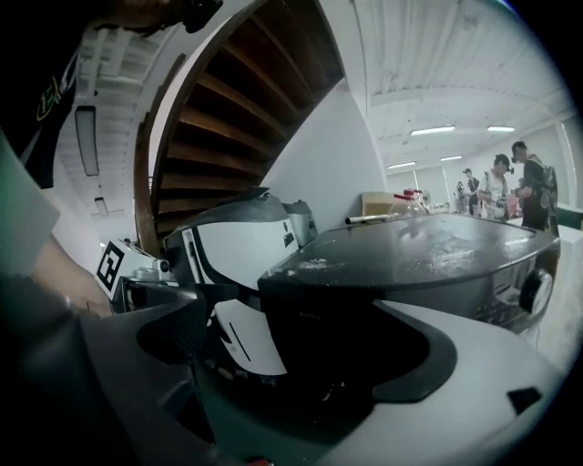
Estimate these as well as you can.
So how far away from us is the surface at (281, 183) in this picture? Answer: The depth is 1.733 m.
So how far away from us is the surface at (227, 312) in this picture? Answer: The depth is 0.493 m.
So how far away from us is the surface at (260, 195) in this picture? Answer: The depth is 0.623 m.
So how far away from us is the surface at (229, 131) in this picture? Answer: The depth is 0.987 m.
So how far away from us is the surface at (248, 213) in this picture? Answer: The depth is 0.496 m.
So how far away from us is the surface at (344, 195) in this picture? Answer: The depth is 1.486 m.
